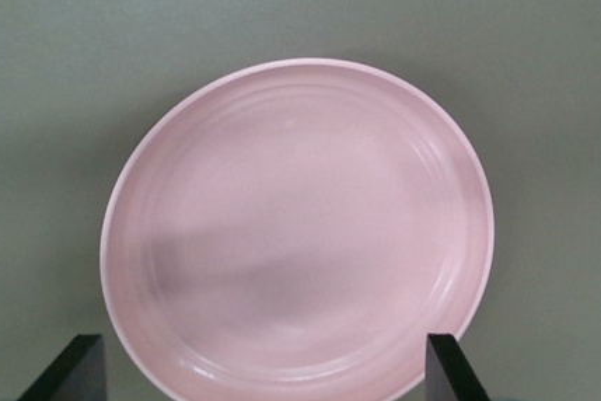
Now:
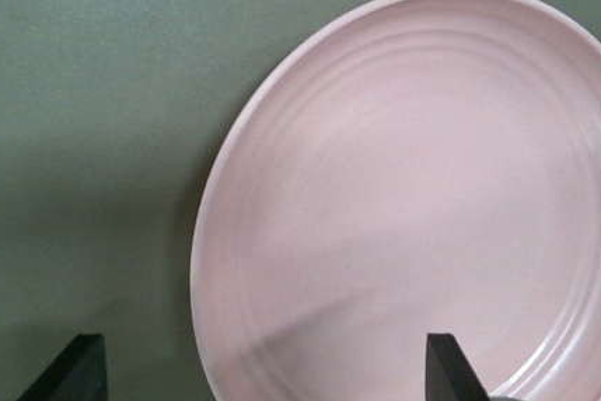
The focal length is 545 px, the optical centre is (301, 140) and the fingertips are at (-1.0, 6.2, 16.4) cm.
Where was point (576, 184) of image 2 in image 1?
[425, 194]
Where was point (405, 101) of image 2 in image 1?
[284, 124]
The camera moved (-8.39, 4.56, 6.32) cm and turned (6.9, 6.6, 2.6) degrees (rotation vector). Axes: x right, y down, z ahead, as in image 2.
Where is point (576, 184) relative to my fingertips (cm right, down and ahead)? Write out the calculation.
Match in image 1: (425, 194)
Lens distortion: small
With the camera's turn undone = (425, 194) rotated by (-6.9, -6.6, -2.6) degrees = (366, 255)
Shift in x = 366 - 576 = -210 px
Pixels from centre = 366 - 301 = 65 px
Depth = (focal length * move right - pixels from centre * move ahead) / shift = (545 * (-8.39) - 65 * 6.32) / (-210) = (-4572.55 - 410.8) / (-210) = -4983.35 / (-210) = 23.7 cm
Right of the camera = (x - centre x) * depth / focal length = (576 - 301) * 23.7 / 545 = 12.0 cm
Down from the camera = (y - centre y) * depth / focal length = (184 - 140) * 23.7 / 545 = 1.9 cm
Offset = (right, down, depth) - fingertips = (12.0, 1.9, 23.7) - (-1.0, 6.2, 16.4) = (13.0, -4.3, 7.3) cm
Would the fingertips close on that exact spot? no
